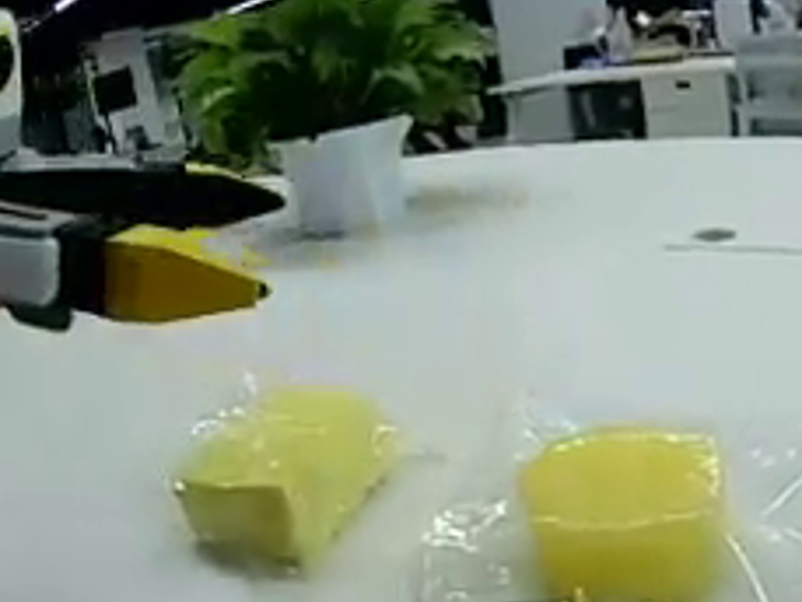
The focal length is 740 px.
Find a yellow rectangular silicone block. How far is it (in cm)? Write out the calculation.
Position in the image: (625, 502)
Opposite edges: (532, 522), (724, 514)
Span in pixels = √((724 − 532)² + (522 − 514)²) = 192 px
Real span ≈ 6.5 cm
Distance = focal length × real span / span in pixels = 740 × 6.5 / 192 = 25.1 cm
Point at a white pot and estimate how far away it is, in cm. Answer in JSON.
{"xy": [344, 176], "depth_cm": 81.5}
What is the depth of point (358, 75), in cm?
76.5
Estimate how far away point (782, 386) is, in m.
0.373
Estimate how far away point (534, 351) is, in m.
0.469
